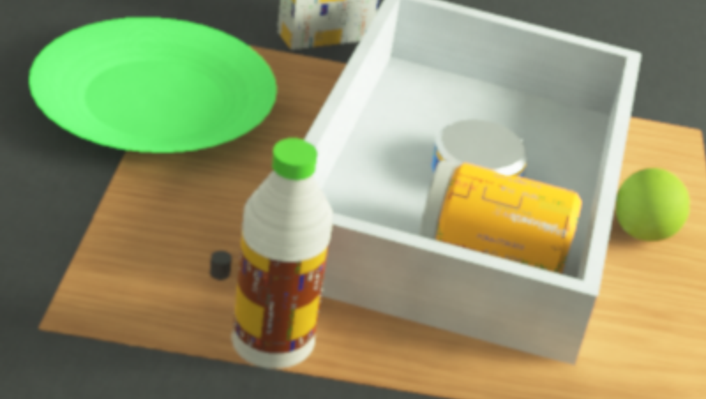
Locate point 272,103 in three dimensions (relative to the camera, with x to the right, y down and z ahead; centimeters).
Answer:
(-7.3, -8.9, 116.1)

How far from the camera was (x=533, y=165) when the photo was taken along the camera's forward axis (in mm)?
1172

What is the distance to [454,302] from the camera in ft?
3.18

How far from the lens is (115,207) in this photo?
105.7 centimetres

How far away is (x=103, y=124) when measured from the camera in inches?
44.71

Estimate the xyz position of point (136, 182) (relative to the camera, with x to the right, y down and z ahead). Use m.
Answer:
(-0.182, -0.015, 1.085)

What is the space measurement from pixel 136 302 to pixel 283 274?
5.97 inches

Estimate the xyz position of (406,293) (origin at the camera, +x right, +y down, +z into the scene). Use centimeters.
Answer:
(4.2, 7.4, 97.7)

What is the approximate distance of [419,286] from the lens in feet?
3.18

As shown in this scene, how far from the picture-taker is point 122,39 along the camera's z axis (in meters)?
1.23

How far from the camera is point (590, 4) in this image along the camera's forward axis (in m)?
1.45

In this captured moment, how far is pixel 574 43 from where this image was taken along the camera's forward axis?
1.22 m

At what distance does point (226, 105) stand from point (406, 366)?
35.2cm

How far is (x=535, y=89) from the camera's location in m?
1.26
